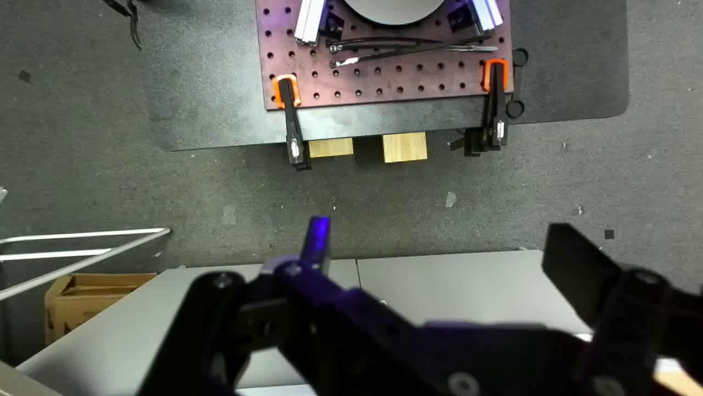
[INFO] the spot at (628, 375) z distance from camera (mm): 71
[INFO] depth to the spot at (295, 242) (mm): 1259
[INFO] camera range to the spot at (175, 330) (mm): 91
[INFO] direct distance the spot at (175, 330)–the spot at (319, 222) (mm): 68
